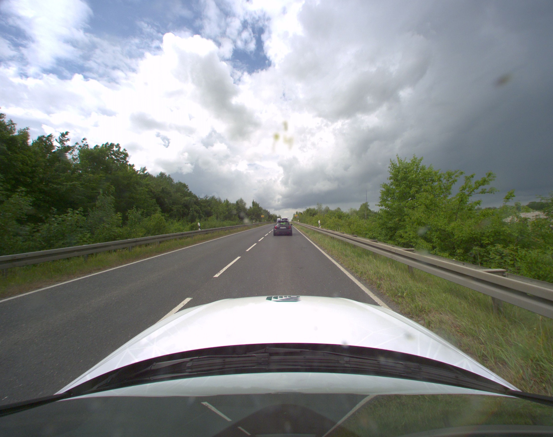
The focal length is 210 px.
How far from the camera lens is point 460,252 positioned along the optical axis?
19.8ft

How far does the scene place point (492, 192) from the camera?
5.90 m

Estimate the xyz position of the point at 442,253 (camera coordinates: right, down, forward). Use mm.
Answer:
(5380, 1174, 6851)

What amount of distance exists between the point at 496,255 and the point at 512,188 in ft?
8.72

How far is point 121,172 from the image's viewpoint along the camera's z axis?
2185 centimetres

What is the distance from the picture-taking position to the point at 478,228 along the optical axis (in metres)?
6.01

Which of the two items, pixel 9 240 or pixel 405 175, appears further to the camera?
pixel 405 175

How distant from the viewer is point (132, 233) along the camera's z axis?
40.8 feet

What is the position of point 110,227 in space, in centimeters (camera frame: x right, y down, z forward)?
(-860, 52, 1045)

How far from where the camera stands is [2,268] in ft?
15.5

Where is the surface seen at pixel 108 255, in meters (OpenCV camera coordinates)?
(-6.69, 1.47, 8.07)

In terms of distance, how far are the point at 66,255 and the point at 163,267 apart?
8.74 ft

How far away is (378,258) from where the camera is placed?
6.41 metres

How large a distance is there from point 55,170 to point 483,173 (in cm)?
2477

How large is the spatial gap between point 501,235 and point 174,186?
56.6 m

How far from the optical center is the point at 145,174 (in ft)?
113

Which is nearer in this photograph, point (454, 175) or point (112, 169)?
point (454, 175)

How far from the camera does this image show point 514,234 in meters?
5.34

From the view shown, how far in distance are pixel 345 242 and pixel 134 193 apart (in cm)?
2290

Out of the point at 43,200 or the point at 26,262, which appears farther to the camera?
the point at 43,200

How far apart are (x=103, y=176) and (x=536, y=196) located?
2473cm

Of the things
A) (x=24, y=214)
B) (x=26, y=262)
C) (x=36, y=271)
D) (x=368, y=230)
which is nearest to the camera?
(x=26, y=262)

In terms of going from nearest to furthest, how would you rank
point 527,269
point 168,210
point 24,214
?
point 527,269 → point 24,214 → point 168,210
